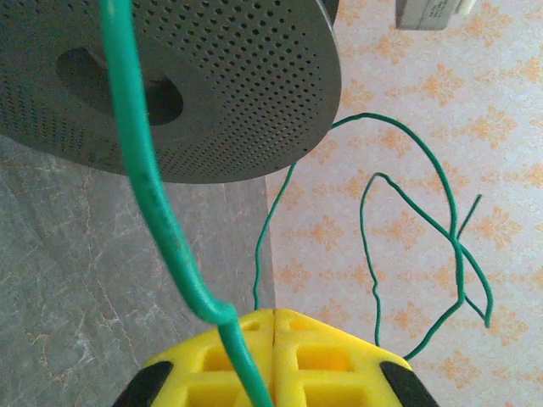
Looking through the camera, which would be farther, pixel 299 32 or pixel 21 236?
pixel 21 236

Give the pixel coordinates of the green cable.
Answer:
[148, 195]

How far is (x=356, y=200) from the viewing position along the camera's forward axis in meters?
0.54

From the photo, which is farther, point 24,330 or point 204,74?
point 24,330

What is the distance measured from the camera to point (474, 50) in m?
0.47

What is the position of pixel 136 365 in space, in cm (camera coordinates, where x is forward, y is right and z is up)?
(27.9, -11.8, -14.0)

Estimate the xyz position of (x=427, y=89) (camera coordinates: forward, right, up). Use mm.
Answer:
(490, 226, 166)

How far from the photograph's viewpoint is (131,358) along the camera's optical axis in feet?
0.90

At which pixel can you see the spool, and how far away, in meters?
(213, 76), 0.137 meters

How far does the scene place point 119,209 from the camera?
10.78 inches

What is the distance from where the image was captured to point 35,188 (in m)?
0.21

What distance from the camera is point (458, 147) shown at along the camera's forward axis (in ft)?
1.58

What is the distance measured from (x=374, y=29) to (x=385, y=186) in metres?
0.24

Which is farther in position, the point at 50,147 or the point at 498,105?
the point at 498,105

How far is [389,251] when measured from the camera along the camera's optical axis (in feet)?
1.72

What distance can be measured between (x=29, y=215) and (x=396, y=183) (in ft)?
1.51

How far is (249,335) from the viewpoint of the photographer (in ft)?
0.24

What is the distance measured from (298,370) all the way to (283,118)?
12.1cm

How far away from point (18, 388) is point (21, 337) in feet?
0.10
